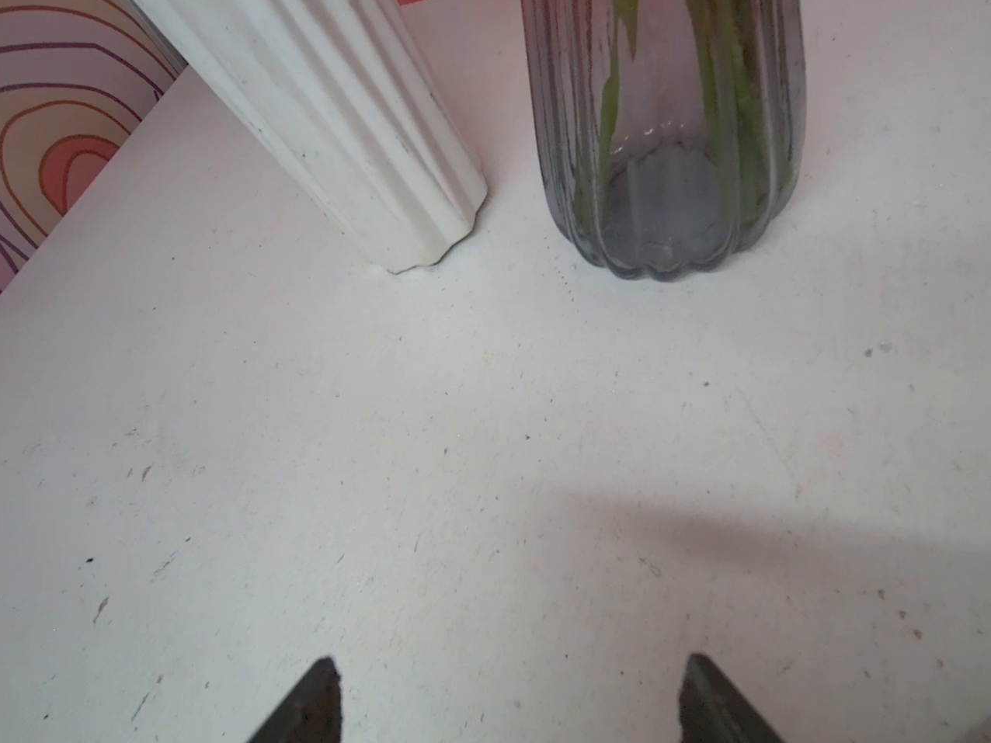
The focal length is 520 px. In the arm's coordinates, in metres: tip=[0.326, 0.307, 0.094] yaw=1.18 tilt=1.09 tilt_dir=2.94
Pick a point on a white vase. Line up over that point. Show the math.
White vase: at (269, 2)
Where the gripper would land: (586, 713)
Error right in the picture ≈ -0.064 m
Error up in the picture ≈ 0.195 m
Picture right, in the arm's axes = (cos(yaw), sin(yaw)) = (cos(1.18), sin(1.18)) = (0.381, 0.925)
Picture up, in the arm's axes = (-sin(yaw), cos(yaw)) = (-0.925, 0.381)
Move = error right × picture right + error up × picture up = -0.064 × (0.381, 0.925) + 0.195 × (-0.925, 0.381) = (-0.205, 0.015) m
New position = tip + move = (0.326, 0.307) + (-0.205, 0.015) = (0.121, 0.322) m
Length of the move = √((-0.205)² + 0.015²) = 0.206 m
Lined up before the move (within 0.02 m)? 0.206 ≥ 0.02, so no
